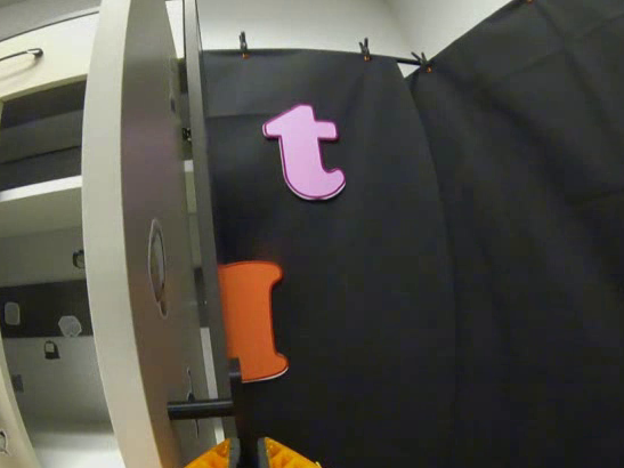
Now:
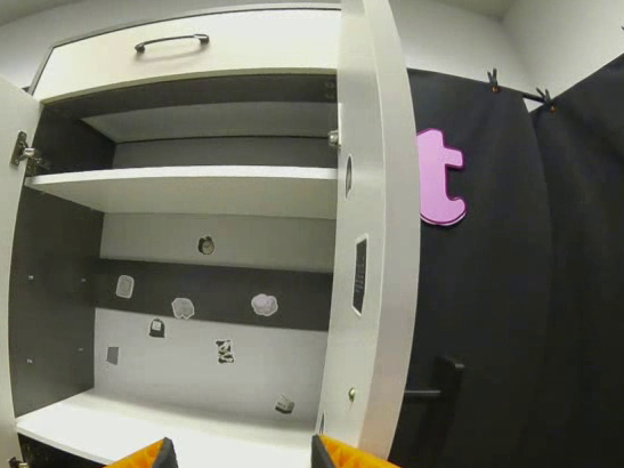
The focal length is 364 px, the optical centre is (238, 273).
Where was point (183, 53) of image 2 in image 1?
[18, 70]
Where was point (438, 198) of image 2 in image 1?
[313, 172]
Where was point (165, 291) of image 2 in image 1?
[50, 311]
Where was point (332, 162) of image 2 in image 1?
[185, 154]
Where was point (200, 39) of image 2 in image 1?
[34, 53]
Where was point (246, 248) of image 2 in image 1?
hidden
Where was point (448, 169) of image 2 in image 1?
[322, 142]
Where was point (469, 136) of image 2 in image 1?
[342, 107]
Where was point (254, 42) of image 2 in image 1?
[86, 48]
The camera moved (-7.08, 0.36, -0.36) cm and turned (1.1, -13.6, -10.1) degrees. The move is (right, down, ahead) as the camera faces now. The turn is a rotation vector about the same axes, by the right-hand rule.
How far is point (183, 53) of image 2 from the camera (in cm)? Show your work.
Same point in image 1: (18, 70)
Lens distortion: too large to triangulate
Depth ~ 41.9 cm
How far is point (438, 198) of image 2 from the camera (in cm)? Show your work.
Same point in image 1: (313, 172)
Lens distortion: too large to triangulate
Depth ~ 79.0 cm
